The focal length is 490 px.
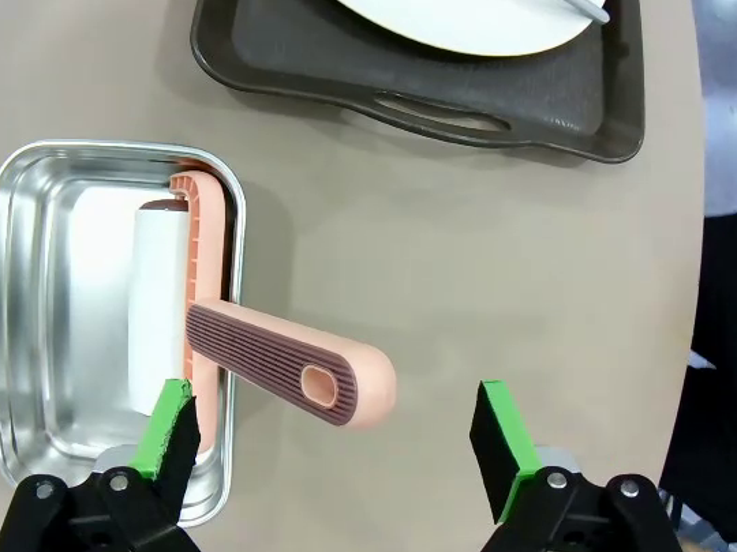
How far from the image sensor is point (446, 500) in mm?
303

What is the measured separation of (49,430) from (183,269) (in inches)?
5.61

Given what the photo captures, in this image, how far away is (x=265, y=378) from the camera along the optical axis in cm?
15.8

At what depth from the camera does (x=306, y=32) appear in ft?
0.858

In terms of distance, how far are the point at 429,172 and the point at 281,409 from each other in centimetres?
16.3

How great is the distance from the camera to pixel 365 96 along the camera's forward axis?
25.8 cm

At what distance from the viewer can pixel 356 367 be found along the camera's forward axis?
0.131 metres

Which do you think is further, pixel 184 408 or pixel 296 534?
pixel 296 534

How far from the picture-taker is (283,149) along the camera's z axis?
267 mm

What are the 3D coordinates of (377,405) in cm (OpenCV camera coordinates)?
(0.3, 3.6, 13.3)

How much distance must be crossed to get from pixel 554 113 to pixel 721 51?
5.866 feet

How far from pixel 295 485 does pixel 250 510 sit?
0.108 feet

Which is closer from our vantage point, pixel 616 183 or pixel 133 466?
pixel 133 466

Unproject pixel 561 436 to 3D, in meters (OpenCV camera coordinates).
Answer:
(0.137, 0.113, 0.319)

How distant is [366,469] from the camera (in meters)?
0.289

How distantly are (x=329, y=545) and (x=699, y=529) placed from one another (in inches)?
55.25

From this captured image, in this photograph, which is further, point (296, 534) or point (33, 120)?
point (296, 534)

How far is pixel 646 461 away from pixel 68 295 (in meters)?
0.432

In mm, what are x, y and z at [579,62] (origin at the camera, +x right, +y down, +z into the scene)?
(148, -148, 301)

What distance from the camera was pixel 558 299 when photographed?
0.310 meters

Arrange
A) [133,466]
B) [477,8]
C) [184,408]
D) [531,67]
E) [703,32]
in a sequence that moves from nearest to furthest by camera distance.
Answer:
[133,466] < [184,408] < [477,8] < [531,67] < [703,32]

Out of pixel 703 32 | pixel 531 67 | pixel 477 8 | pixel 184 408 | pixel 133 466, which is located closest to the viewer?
pixel 133 466

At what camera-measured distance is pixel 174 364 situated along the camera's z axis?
214 mm
